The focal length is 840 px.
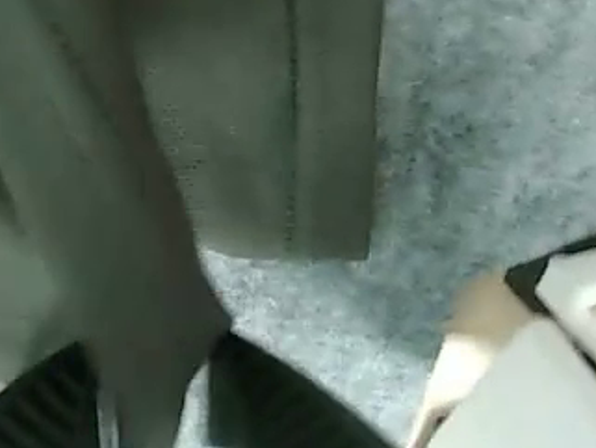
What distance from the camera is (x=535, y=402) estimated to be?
0.617 feet

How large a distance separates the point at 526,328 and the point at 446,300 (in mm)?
19

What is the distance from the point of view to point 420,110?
0.188 m

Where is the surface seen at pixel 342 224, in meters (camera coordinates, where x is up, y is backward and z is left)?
(0.000, -0.191, -0.010)

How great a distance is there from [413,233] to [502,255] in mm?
22

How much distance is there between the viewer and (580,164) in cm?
19.8

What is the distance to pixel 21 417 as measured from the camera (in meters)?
0.106

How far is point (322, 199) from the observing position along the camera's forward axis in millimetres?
185

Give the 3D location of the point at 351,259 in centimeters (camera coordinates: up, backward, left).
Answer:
(-0.8, -19.7, -1.2)

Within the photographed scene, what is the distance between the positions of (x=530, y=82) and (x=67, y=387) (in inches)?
4.79

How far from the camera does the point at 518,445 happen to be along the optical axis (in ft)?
0.614

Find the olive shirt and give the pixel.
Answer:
(47,71)

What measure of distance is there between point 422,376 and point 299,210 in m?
0.063

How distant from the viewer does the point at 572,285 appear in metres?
0.194

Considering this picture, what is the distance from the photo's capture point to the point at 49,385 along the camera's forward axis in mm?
113
